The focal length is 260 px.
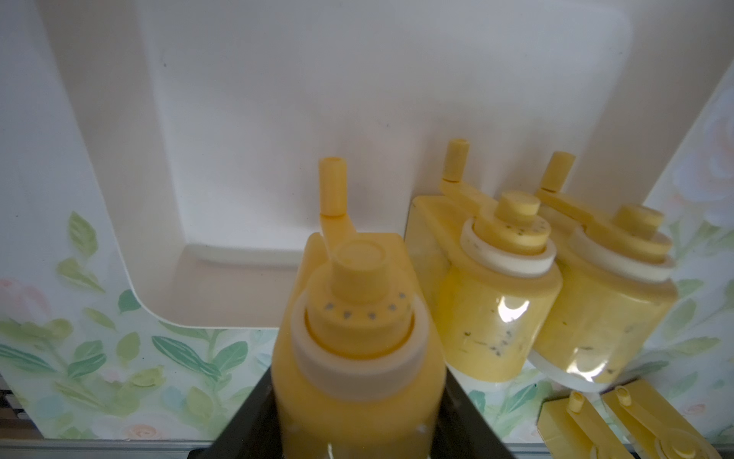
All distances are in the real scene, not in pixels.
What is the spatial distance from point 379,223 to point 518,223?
0.09 metres

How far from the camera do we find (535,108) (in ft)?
0.49

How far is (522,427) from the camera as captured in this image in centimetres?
32.0

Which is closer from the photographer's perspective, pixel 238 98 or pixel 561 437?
pixel 238 98

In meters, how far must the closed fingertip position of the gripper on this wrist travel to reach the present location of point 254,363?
0.18

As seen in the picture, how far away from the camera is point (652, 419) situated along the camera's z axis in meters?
0.25

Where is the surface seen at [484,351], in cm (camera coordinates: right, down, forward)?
(5.3, 5.1, 10.9)

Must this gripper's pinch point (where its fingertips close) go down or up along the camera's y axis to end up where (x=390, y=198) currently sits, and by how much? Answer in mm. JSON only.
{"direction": "up", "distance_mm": 65}

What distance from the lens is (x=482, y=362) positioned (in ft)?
0.37

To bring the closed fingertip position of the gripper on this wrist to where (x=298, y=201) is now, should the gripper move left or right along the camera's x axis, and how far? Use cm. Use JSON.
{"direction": "left", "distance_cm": 3.9}

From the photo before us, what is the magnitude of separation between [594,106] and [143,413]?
0.44 m

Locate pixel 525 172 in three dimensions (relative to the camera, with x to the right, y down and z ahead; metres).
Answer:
(0.107, -0.030, 0.166)

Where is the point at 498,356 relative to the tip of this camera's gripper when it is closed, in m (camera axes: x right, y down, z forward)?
(0.059, 0.003, 0.014)

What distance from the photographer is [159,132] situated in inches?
5.63

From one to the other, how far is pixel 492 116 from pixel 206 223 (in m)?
0.19

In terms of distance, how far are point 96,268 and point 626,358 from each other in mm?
313

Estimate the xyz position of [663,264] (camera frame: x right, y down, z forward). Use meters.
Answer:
(0.124, 0.016, 0.105)

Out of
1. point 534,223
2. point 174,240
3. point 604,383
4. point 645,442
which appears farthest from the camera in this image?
point 645,442

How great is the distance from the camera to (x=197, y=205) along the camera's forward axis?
164 mm

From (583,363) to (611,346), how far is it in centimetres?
1.4

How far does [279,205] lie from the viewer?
16.6 cm

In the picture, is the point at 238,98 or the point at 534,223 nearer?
the point at 534,223

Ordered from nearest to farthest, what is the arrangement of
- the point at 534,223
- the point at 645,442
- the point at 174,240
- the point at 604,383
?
1. the point at 534,223
2. the point at 604,383
3. the point at 174,240
4. the point at 645,442

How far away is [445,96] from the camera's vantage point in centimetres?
14.4

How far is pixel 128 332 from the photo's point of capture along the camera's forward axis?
20.8cm

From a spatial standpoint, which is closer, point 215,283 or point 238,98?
point 238,98

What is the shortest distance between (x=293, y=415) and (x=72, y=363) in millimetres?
294
